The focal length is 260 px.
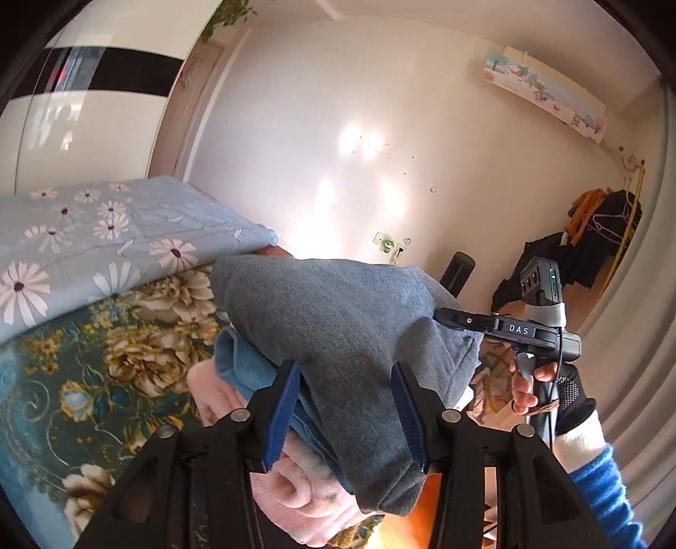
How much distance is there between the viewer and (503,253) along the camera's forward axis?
58.34 inches

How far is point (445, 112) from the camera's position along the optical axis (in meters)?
1.373

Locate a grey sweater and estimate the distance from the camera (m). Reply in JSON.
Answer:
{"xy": [338, 337], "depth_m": 0.142}

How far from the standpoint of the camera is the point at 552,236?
1.242m

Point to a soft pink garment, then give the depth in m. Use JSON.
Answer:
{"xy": [295, 485], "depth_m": 0.131}

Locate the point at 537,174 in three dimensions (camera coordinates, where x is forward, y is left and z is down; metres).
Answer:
(1.228, -1.311, -0.831)

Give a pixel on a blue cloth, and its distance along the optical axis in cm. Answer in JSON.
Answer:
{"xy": [242, 363], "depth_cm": 15.7}

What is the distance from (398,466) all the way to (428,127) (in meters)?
1.951

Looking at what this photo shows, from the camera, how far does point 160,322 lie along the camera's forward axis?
0.459 meters

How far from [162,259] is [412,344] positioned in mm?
639

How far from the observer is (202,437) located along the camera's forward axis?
66mm

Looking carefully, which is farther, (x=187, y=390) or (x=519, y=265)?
(x=519, y=265)

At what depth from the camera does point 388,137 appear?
1.611 m

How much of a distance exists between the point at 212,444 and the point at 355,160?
6.688ft

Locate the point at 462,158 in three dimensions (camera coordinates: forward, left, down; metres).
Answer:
(1.435, -0.811, -0.943)

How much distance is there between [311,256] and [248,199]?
0.941 metres

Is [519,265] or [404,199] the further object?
[404,199]

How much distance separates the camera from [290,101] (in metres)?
1.859

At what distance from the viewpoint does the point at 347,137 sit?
5.743 feet

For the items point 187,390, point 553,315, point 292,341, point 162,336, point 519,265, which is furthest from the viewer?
point 519,265
